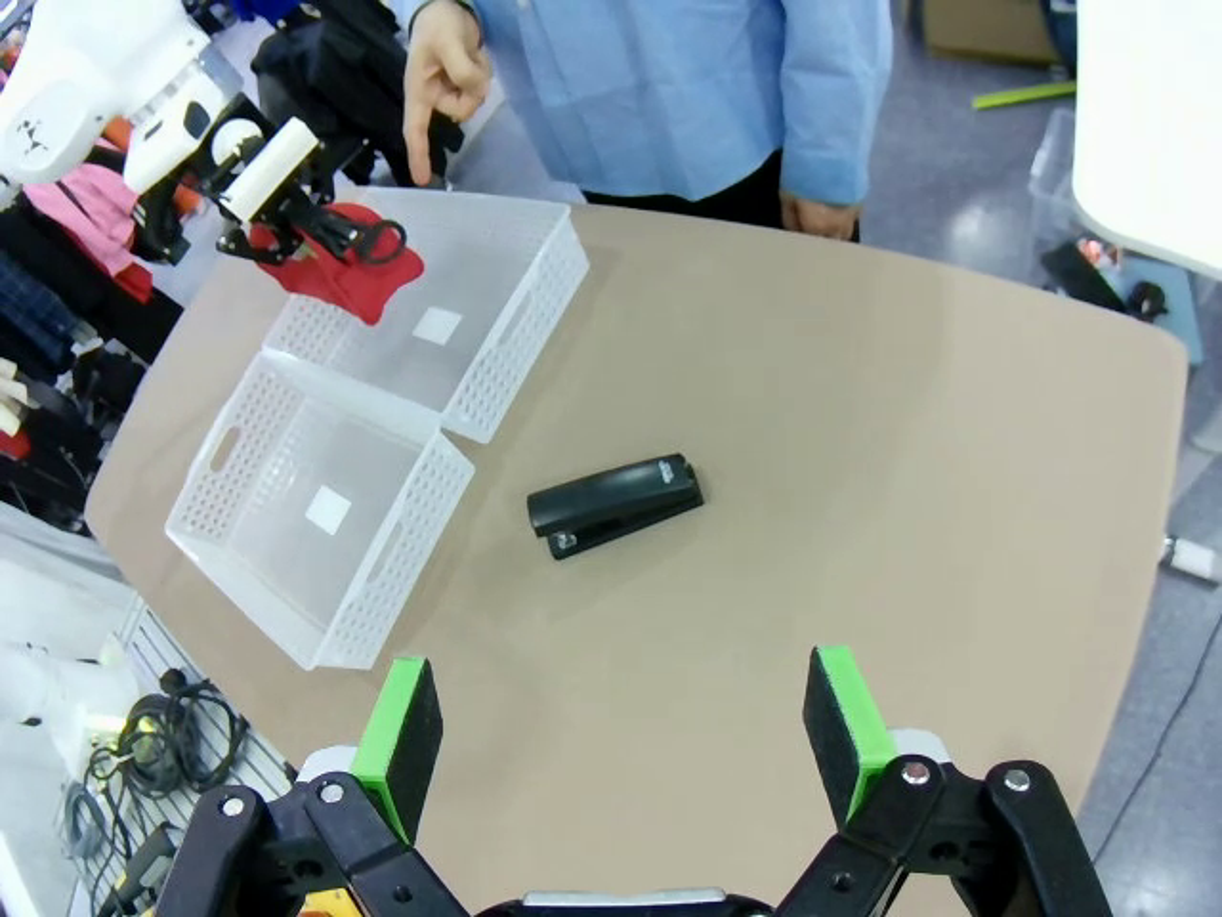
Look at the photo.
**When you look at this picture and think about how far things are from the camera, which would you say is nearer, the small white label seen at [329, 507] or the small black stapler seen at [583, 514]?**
the small black stapler

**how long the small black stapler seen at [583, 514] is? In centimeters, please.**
~11.2 centimeters

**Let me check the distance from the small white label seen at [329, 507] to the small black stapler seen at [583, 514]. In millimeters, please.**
~293 millimeters

